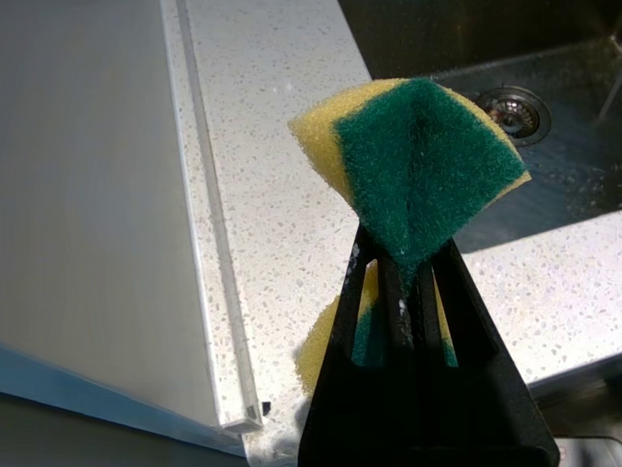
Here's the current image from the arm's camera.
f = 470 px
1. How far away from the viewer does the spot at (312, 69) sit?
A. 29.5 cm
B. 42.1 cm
B. 42.1 cm
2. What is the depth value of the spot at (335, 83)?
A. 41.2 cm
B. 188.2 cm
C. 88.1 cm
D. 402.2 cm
A. 41.2 cm
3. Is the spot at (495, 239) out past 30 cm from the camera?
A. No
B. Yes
B. Yes
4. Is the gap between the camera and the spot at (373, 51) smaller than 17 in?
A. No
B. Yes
A. No
